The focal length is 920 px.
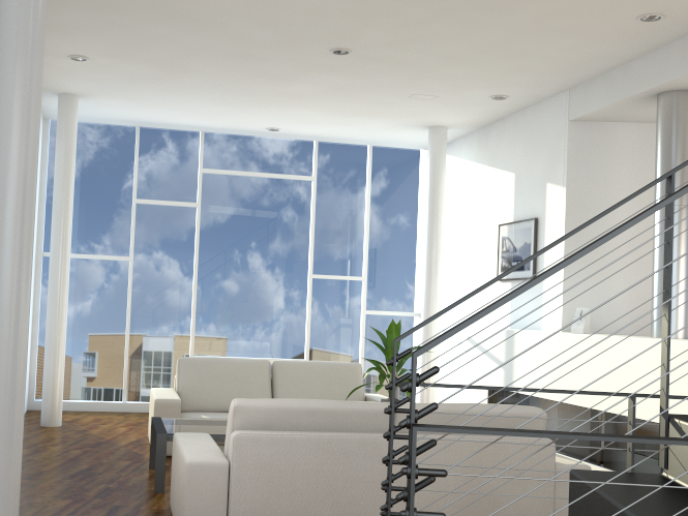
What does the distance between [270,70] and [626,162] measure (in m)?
2.34

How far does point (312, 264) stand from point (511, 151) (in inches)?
83.0

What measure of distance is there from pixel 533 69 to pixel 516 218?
1.36m

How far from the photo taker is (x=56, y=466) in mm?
4874

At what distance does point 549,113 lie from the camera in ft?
20.5

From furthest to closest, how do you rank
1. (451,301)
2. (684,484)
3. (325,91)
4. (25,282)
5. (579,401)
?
(451,301) > (325,91) > (579,401) > (25,282) > (684,484)

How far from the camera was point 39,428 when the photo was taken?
6.29 m

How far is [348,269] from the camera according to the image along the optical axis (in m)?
8.14

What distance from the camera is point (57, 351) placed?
644 centimetres

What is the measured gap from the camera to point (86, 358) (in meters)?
7.50

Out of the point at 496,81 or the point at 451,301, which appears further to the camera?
the point at 451,301

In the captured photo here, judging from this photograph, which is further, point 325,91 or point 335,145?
point 335,145

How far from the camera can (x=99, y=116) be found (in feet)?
24.0

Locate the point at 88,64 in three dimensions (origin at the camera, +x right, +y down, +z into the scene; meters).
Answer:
(-1.62, -1.23, 5.73)

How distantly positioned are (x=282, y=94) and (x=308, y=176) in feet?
5.65

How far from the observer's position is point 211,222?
7.84m

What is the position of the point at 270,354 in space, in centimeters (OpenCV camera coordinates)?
(-64, 83, 792)

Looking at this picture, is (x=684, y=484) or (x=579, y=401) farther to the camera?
(x=579, y=401)

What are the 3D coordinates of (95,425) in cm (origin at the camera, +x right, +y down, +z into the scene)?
(-182, 123, 660)

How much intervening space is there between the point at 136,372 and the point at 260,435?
14.8 ft

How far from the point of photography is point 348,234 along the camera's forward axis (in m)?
8.15

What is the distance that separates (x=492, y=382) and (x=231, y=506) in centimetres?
314

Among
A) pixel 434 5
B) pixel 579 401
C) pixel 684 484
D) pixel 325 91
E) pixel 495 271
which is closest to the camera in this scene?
pixel 684 484
